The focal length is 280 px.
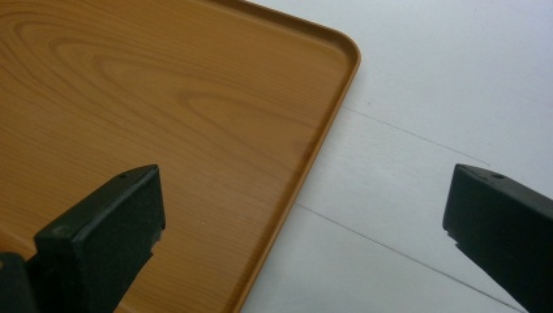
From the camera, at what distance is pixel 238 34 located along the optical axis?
26.5cm

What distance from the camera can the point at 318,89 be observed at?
0.236 metres

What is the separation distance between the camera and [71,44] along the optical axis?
0.813ft

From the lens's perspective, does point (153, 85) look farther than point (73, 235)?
Yes

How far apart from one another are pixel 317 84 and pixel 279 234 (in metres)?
0.131

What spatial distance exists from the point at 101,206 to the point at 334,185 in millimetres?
153

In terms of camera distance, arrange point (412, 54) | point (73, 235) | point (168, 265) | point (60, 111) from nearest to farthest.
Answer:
point (73, 235) → point (168, 265) → point (60, 111) → point (412, 54)

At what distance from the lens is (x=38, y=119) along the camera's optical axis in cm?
20.8

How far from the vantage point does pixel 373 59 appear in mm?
260

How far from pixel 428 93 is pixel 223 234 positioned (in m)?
0.205

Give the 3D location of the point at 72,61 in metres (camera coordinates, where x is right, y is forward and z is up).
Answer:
(-0.172, 0.238, 0.081)

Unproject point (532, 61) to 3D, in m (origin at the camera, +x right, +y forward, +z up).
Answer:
(0.248, 0.271, 0.092)

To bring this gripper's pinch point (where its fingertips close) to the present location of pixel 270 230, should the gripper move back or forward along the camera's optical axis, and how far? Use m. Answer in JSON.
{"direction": "forward", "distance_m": 0.063}

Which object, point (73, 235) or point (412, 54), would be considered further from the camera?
point (412, 54)

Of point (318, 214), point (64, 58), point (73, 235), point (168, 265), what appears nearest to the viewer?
point (73, 235)

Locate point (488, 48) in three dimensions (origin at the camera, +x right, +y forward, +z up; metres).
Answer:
(0.210, 0.276, 0.107)

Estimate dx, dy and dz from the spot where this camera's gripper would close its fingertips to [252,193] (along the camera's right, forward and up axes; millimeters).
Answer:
(-24, 75, -16)

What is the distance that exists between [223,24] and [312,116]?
0.440 ft

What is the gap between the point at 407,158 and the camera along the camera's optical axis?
0.684 ft

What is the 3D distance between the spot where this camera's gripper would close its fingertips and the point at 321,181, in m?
0.086

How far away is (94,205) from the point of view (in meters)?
0.065

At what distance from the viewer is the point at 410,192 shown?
0.640 feet

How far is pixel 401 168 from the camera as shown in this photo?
204 mm

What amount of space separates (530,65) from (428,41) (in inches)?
3.77

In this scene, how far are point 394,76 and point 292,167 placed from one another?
0.133 metres

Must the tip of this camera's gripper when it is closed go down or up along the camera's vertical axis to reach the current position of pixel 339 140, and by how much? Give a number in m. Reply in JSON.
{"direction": "up", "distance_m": 0.021}

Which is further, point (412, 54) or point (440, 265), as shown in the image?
point (412, 54)
